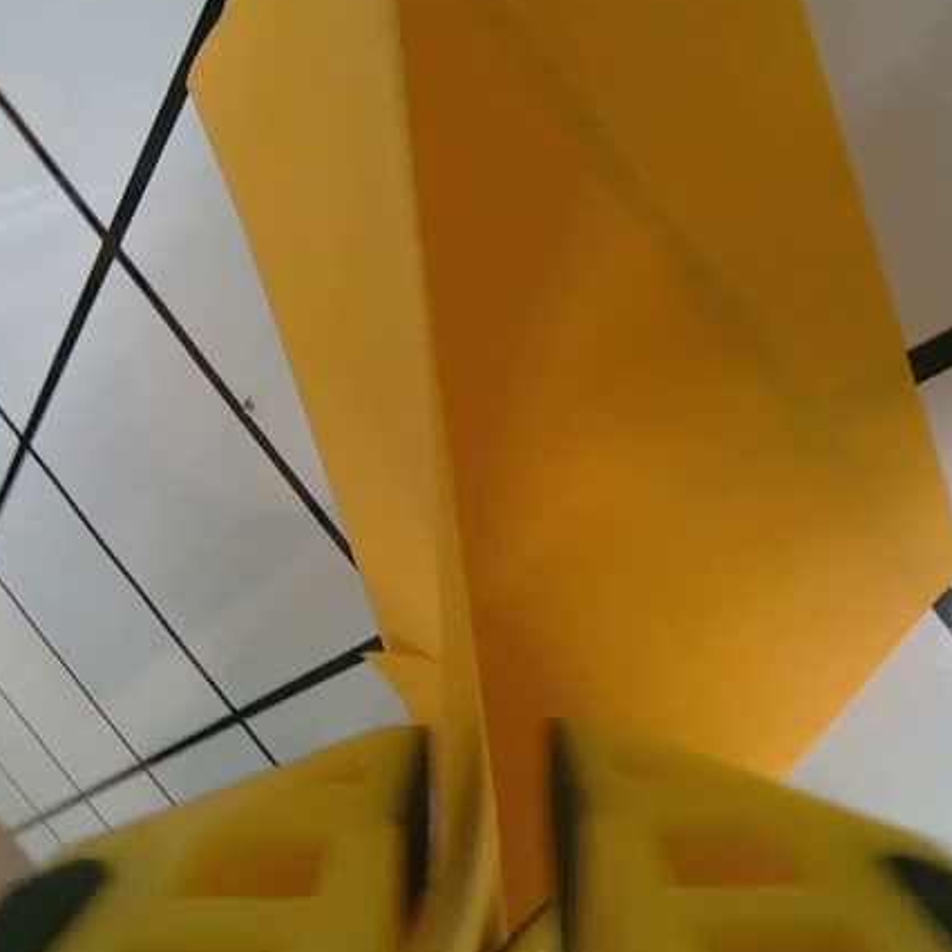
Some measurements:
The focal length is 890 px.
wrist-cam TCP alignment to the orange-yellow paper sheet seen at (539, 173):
1 cm right, 5 cm up
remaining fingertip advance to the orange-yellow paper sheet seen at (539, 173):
5 cm
